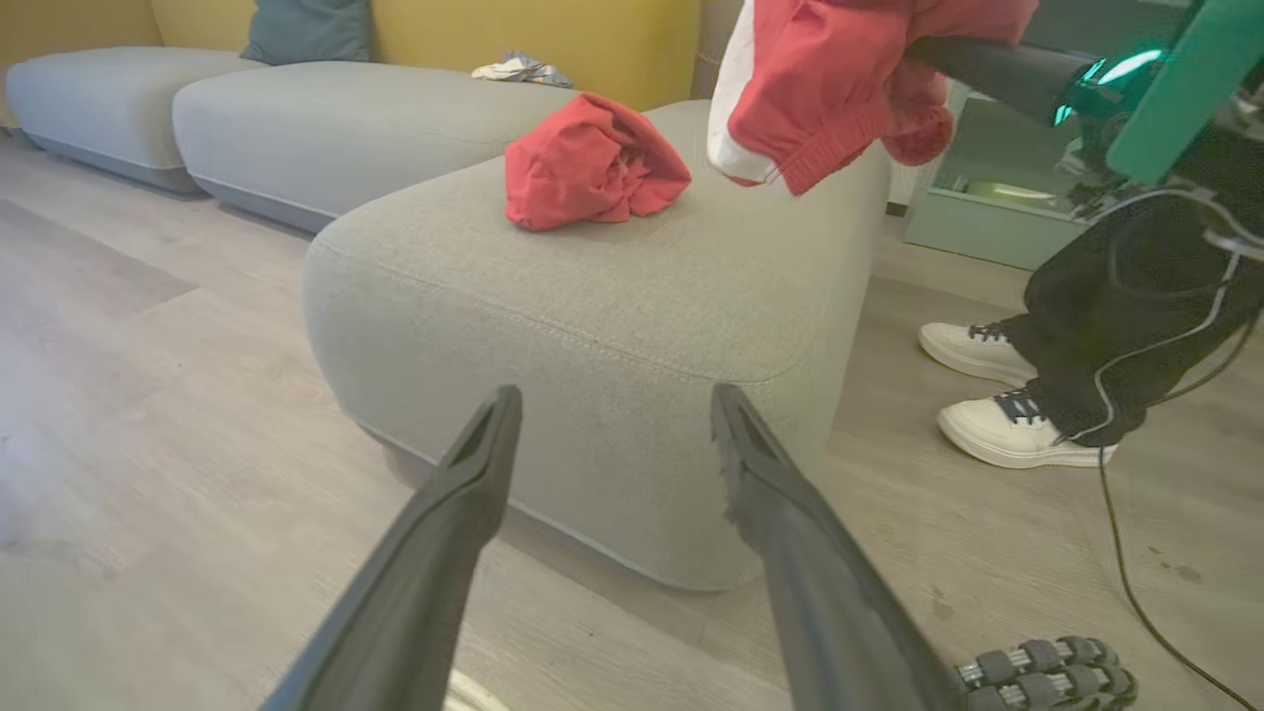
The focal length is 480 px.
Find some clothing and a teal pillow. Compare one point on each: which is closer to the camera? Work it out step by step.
Clothing: at (594, 166), depth ≈ 41.8 cm
Teal pillow: at (304, 31), depth ≈ 140.8 cm
Comparison: 41.8 < 140.8
Answer: clothing
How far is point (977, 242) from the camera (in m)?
1.37
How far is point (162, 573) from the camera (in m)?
0.53
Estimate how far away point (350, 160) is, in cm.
99.1
